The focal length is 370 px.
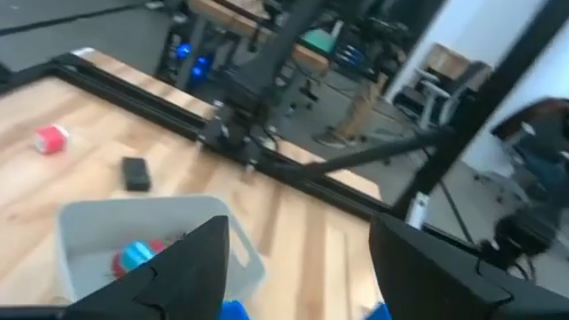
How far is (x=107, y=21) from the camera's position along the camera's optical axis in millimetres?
3443

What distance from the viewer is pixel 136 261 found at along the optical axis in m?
0.37

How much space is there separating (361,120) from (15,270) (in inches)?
127.37

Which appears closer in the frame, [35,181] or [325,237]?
[35,181]

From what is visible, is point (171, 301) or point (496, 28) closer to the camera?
point (171, 301)

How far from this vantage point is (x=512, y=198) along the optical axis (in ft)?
12.94

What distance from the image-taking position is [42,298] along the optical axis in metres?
0.35

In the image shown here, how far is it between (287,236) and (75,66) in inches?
21.08

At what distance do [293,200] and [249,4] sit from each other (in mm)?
1694

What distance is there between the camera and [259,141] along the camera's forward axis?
74.0 cm

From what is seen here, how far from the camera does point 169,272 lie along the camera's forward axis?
6.8 cm

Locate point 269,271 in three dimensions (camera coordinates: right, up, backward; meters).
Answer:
(-0.022, -0.158, -0.523)

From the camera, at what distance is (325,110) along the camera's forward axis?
3.84 meters

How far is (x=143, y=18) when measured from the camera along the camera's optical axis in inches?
155.57

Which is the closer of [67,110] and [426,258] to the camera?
[426,258]

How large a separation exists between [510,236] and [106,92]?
2.805ft

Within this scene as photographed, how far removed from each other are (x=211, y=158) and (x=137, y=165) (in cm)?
16.4

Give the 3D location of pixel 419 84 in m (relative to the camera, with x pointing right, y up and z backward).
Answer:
(1.268, 0.713, -3.528)

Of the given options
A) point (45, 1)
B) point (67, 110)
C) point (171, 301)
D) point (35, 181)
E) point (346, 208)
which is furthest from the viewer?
point (45, 1)

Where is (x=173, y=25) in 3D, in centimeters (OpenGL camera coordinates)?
(-81.2, 97.6, -267.0)

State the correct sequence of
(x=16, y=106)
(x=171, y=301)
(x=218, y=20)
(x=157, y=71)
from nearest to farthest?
(x=171, y=301)
(x=16, y=106)
(x=218, y=20)
(x=157, y=71)

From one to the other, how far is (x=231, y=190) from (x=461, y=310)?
1.940 feet

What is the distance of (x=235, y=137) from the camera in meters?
0.71
